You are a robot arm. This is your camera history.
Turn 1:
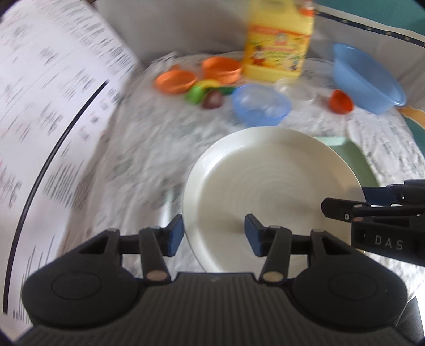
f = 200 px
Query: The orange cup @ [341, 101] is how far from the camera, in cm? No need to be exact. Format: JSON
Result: {"value_cm": 39}
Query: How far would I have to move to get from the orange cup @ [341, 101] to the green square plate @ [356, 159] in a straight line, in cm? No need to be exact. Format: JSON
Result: {"value_cm": 17}
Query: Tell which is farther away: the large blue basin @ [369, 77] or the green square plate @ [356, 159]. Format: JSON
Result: {"value": "large blue basin"}
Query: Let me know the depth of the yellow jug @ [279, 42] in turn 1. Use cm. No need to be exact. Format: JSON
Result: {"value_cm": 36}
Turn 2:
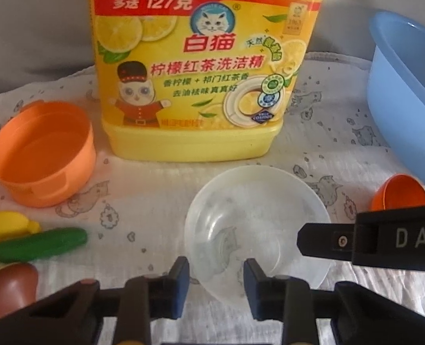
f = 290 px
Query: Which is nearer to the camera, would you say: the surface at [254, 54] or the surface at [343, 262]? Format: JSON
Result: {"value": "surface at [254, 54]"}
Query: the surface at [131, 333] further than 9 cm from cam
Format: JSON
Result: {"value": false}
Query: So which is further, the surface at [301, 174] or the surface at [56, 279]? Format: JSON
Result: {"value": "surface at [301, 174]"}
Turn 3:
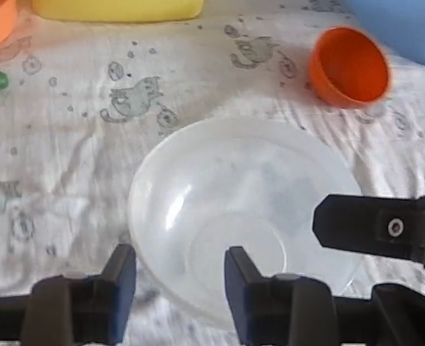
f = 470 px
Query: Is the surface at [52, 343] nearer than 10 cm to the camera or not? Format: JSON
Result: {"value": true}
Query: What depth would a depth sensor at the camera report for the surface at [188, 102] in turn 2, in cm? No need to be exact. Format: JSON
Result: {"value_cm": 19}
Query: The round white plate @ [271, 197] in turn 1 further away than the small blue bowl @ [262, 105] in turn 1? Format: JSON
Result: {"value": false}
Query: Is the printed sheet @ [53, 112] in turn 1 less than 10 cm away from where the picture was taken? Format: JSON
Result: {"value": false}
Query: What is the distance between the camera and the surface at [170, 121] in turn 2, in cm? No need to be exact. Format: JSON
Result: {"value_cm": 21}
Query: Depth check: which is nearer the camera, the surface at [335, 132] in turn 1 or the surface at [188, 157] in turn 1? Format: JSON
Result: {"value": "surface at [188, 157] in turn 1"}
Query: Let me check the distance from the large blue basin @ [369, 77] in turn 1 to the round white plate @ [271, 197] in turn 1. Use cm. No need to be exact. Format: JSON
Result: {"value_cm": 66}
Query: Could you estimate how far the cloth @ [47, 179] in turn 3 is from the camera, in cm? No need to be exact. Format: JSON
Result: {"value_cm": 27}
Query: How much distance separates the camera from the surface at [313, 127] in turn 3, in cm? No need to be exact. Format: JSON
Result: {"value_cm": 34}
